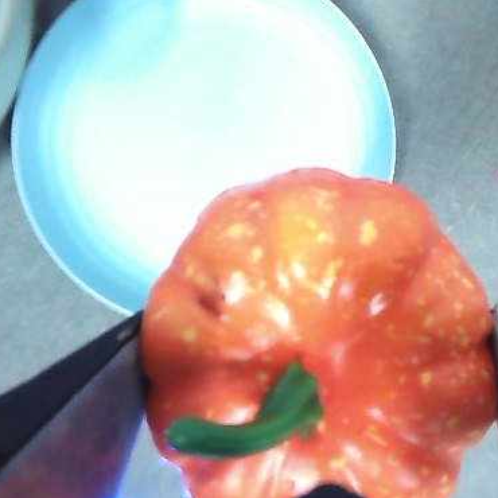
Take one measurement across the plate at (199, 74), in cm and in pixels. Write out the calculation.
Real size ≈ 19.8 cm
Edges: (20, 196), (352, 24)
Size in the image = √((352 − 20)² + (196 − 24)²) = 374 px
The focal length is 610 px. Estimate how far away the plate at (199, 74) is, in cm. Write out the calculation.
Depth = focal length × real size / size in the image = 610 × 19.8 / 374 = 32.3 cm
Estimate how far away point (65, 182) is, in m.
0.337
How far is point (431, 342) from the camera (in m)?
0.116
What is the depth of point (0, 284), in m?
0.345
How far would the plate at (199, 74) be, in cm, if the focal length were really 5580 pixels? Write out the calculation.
Depth = focal length × real size / size in the image = 5580 × 19.8 / 374 = 295.4 cm
